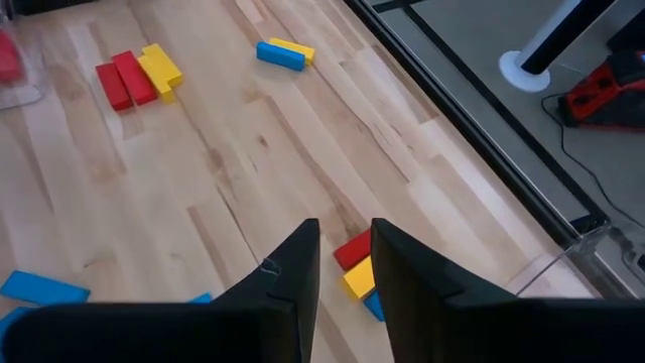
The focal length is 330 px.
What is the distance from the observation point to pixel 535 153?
1.62 m

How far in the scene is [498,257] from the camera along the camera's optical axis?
0.43 meters

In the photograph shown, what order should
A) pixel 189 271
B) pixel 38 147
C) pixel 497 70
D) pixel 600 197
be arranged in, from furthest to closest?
pixel 497 70 → pixel 600 197 → pixel 38 147 → pixel 189 271

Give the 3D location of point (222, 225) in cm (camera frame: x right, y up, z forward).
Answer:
(-12.1, -5.7, 39.9)

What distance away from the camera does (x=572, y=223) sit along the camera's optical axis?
468 millimetres

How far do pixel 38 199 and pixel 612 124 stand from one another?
90.03 inches

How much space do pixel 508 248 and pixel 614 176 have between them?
1701 mm

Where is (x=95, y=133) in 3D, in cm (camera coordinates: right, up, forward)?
(-30.0, 6.0, 43.0)

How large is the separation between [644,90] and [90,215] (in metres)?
2.07

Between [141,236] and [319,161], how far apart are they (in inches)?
9.42

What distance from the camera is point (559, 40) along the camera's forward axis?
1635mm

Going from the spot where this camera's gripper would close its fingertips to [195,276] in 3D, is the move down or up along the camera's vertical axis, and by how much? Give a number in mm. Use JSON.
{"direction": "down", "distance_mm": 92}

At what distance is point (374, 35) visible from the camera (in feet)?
1.91

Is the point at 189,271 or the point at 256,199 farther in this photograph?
the point at 256,199

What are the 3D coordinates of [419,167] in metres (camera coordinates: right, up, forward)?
(0.142, 0.016, 0.473)

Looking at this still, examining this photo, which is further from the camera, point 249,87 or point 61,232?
point 249,87

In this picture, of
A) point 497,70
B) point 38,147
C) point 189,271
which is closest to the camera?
point 189,271

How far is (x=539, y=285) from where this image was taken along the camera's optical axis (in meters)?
0.41

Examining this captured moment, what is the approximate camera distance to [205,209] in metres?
0.41

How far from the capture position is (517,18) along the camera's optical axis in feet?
6.83

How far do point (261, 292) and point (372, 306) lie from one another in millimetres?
339

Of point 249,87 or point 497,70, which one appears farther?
point 497,70

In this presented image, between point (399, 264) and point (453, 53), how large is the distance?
2.06m

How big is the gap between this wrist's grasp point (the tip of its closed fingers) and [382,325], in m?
0.31

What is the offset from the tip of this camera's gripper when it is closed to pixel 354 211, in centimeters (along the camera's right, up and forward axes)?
(3.2, -2.4, 32.1)

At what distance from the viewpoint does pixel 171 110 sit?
18.14 inches

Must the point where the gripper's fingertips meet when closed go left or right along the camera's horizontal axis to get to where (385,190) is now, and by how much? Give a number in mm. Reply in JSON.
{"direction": "right", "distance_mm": 77}
